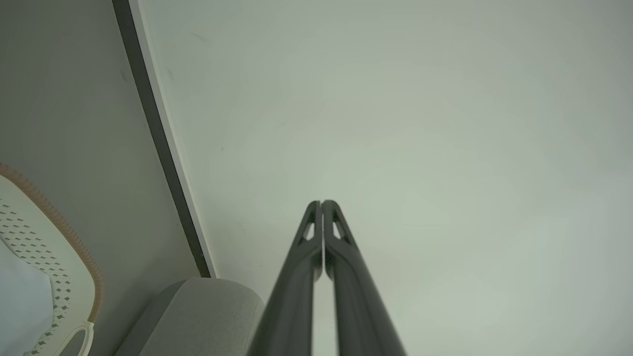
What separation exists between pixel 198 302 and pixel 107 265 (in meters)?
0.231

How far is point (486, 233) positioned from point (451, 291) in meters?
0.304

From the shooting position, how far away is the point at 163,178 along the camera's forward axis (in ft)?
2.396

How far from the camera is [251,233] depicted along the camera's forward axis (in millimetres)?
842

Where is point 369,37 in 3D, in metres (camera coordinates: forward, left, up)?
(0.547, -0.117, 0.346)

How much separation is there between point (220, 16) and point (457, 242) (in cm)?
95.4

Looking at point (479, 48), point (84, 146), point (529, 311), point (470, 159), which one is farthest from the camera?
point (529, 311)

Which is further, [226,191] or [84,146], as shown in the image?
[226,191]

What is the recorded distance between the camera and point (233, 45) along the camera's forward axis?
1.839 feet

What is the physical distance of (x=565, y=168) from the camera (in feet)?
2.221

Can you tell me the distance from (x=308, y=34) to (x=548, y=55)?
0.566 m

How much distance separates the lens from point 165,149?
689mm

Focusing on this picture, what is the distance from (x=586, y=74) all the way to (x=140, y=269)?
4.099ft

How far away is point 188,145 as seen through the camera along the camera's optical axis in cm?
68.6

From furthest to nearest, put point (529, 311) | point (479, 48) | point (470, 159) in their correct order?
1. point (529, 311)
2. point (470, 159)
3. point (479, 48)

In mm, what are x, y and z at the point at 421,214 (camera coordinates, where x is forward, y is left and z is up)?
(780, -334, -82)

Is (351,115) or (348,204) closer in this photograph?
(351,115)

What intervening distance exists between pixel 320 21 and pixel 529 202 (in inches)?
31.71

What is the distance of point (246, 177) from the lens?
733mm

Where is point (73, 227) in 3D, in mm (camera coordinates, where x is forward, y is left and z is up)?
(460, 487, -76)

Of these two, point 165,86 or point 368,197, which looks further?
point 368,197

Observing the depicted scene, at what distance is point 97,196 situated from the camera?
1.673 ft

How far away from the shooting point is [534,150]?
658 millimetres
